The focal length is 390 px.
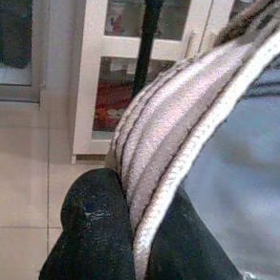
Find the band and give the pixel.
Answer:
(168, 158)

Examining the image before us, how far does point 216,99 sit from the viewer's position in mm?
73

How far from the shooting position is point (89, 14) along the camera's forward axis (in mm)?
1036

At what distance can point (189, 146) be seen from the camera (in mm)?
69

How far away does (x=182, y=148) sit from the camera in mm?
69

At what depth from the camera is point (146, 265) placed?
6.4 centimetres

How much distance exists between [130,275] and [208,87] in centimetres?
4.0

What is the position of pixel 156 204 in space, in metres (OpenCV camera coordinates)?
(0.003, 0.011, 0.066)

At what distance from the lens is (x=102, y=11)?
1039mm

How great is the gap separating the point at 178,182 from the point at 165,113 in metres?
0.018

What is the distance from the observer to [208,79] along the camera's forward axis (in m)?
0.082

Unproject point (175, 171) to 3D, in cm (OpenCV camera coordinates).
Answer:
(0.6, 0.5, 6.8)

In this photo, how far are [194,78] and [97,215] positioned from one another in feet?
0.127

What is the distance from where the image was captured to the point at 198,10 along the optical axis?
43.15 inches
